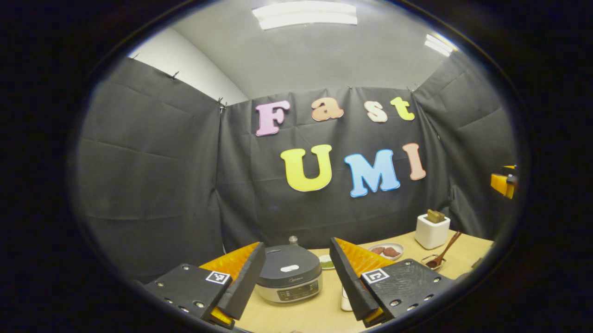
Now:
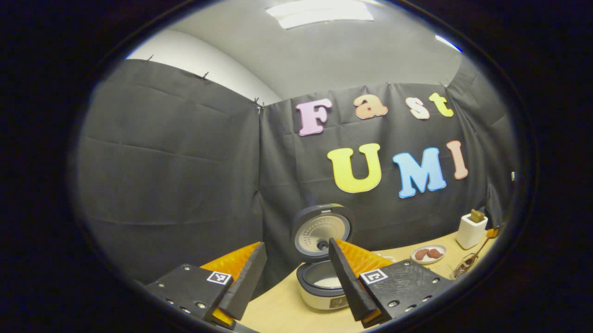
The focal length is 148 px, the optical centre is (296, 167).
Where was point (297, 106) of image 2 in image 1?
[257, 107]
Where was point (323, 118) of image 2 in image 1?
[280, 119]
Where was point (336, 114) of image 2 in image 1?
[293, 116]
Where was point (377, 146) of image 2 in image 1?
[329, 147]
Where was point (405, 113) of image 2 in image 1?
[362, 116]
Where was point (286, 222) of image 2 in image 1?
[241, 219]
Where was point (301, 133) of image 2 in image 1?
[257, 133]
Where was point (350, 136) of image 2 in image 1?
[303, 137]
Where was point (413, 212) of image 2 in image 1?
[366, 211]
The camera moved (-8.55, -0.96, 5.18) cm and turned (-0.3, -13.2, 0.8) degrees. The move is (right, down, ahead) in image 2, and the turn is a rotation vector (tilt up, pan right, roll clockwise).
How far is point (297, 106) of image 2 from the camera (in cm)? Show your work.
Match in image 1: (257, 107)
Lens distortion: too large to triangulate
Depth by eye ~ 116.2 cm
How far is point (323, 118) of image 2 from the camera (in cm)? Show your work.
Match in image 1: (280, 119)
Lens distortion: too large to triangulate
Depth by eye ~ 105.3 cm
